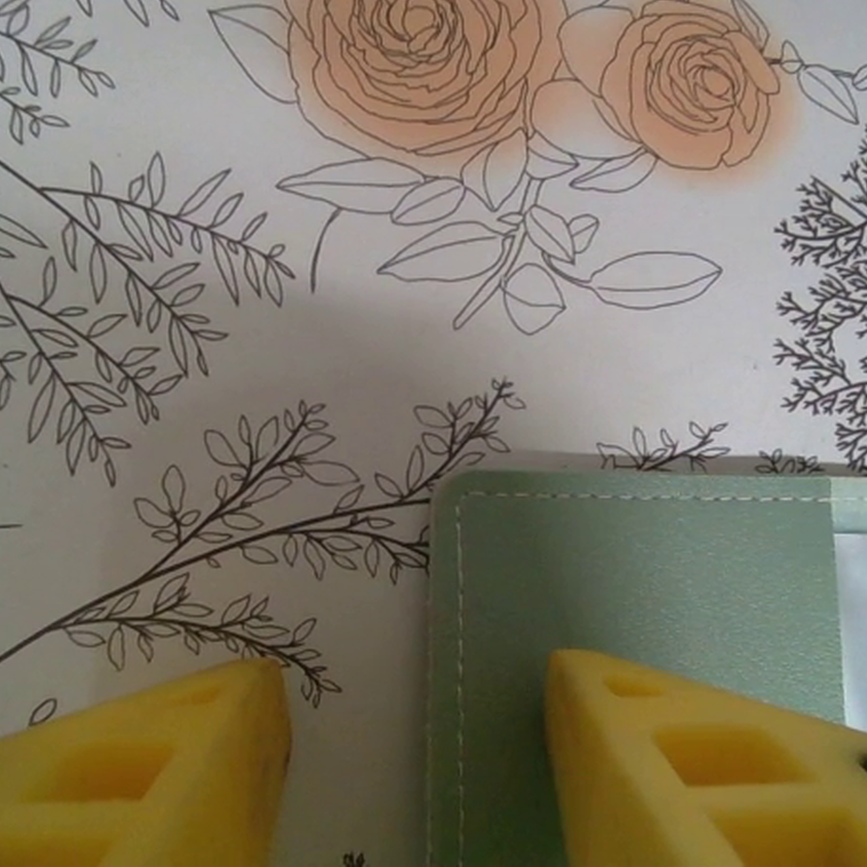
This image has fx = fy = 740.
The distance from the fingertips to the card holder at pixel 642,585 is 1.3 in.
